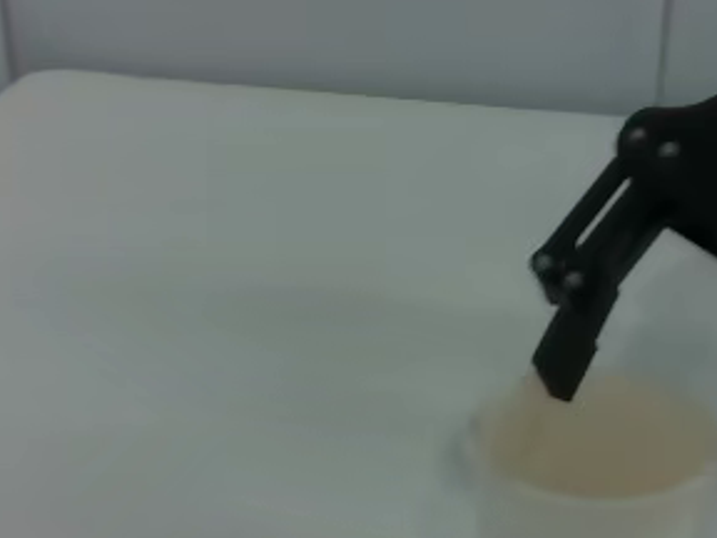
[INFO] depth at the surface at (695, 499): 40cm
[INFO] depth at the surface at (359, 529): 51cm
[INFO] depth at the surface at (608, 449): 45cm
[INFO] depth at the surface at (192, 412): 57cm
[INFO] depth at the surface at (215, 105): 85cm
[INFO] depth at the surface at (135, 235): 71cm
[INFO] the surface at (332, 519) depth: 51cm
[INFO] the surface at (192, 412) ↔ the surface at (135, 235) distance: 16cm
